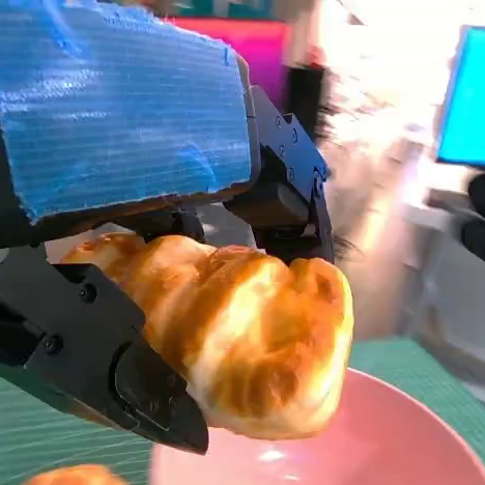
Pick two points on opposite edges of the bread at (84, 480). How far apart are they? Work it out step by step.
Actual size ≈ 6.0 cm
Endpoints: (28, 480), (124, 480)
Size in the image = 124 − 28 = 96 px
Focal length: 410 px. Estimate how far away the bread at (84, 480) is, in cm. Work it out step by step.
Depth = focal length × actual size / size in the image = 410 × 6.0 / 96 = 25.6 cm
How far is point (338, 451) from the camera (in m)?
0.311
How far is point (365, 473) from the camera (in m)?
0.297
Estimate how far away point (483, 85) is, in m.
1.048
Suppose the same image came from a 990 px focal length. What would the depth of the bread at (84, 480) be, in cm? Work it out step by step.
Depth = focal length × actual size / size in the image = 990 × 6.0 / 96 = 61.9 cm
